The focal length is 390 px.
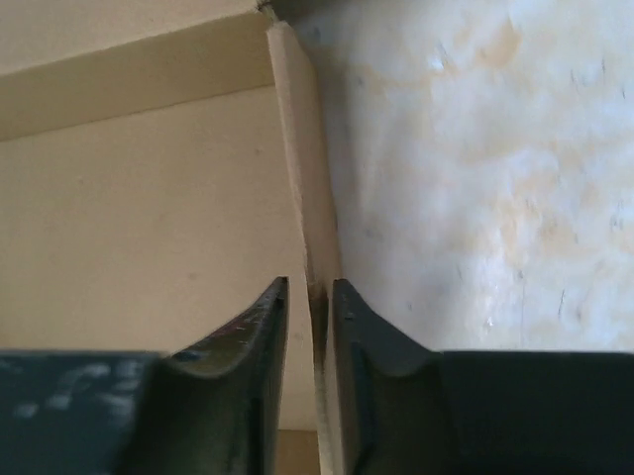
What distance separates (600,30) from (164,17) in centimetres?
16.7

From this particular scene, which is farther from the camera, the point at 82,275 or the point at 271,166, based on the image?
the point at 82,275

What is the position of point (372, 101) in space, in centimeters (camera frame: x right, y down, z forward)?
(2.6, -6.4, 17.7)

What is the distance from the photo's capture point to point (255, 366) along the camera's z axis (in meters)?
0.076

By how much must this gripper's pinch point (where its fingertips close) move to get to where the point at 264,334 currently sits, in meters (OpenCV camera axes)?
(-0.009, 0.002, -0.057)

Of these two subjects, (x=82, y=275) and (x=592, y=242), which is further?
(x=82, y=275)

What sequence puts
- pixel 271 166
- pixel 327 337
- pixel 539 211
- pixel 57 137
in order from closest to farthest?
pixel 327 337, pixel 539 211, pixel 271 166, pixel 57 137

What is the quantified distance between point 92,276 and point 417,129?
20.4cm

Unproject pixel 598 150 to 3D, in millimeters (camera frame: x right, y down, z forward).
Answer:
(117, -37, 159)

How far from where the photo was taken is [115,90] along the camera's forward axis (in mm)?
177

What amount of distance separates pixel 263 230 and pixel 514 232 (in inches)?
4.73

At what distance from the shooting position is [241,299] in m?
0.215

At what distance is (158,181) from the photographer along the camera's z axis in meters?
0.212

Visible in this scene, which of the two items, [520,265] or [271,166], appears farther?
[271,166]

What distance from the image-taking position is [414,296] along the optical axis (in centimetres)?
18.5

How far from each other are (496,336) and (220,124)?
170mm

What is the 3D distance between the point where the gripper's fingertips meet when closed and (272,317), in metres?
0.042

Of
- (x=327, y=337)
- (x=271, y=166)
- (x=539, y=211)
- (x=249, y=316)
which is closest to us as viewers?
(x=249, y=316)

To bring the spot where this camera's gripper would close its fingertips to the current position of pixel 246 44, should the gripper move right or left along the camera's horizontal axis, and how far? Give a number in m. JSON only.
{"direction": "left", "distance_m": 0.023}

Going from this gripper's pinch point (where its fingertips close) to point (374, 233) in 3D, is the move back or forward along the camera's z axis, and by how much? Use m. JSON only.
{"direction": "forward", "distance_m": 0.036}

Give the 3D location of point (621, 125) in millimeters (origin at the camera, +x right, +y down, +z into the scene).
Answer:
(124, -47, 156)

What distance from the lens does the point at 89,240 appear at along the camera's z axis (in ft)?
0.754

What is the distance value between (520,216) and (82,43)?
0.190 m

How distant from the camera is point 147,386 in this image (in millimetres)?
35

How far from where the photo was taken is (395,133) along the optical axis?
0.176m

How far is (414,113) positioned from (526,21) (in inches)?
2.22

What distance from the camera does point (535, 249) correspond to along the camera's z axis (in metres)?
0.170
